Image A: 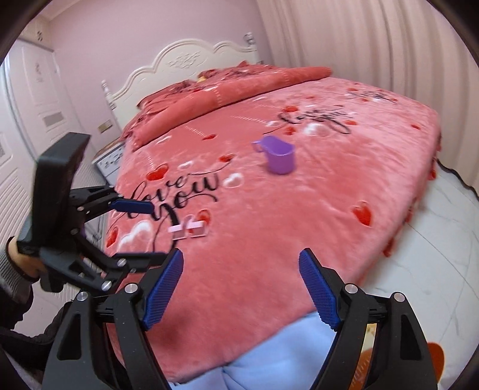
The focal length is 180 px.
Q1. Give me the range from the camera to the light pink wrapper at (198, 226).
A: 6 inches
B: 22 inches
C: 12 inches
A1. C: 12 inches

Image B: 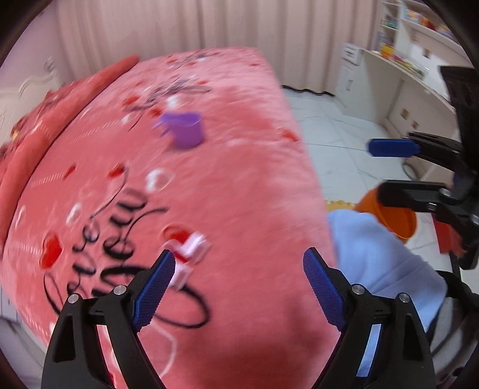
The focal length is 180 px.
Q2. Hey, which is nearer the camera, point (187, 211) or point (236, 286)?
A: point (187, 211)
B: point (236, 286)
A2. B: point (236, 286)

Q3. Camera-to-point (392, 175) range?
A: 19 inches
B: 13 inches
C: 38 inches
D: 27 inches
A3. C: 38 inches

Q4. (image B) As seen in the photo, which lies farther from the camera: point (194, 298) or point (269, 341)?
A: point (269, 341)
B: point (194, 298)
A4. B: point (194, 298)

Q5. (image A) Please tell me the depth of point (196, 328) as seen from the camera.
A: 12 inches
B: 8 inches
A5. B: 8 inches

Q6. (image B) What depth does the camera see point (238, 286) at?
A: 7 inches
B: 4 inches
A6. A: 7 inches

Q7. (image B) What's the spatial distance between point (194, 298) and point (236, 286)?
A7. 2 inches

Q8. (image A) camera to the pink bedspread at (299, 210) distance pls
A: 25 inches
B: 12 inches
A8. B: 12 inches

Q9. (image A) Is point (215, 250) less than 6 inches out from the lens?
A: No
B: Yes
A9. A: No

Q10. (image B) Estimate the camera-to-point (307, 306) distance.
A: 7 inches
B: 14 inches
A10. A: 7 inches

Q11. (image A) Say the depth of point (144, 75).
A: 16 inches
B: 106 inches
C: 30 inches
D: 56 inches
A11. D: 56 inches

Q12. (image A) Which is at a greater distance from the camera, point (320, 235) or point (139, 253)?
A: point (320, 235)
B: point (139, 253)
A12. A: point (320, 235)

